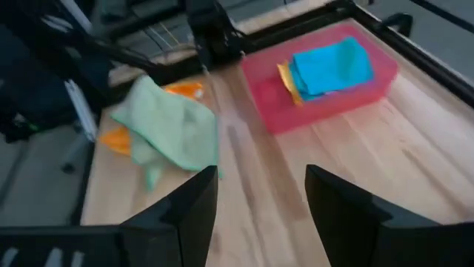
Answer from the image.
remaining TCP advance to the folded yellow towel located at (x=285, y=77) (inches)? 17.3 in
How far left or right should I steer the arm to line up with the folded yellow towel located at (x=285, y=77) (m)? right: 0.083 m
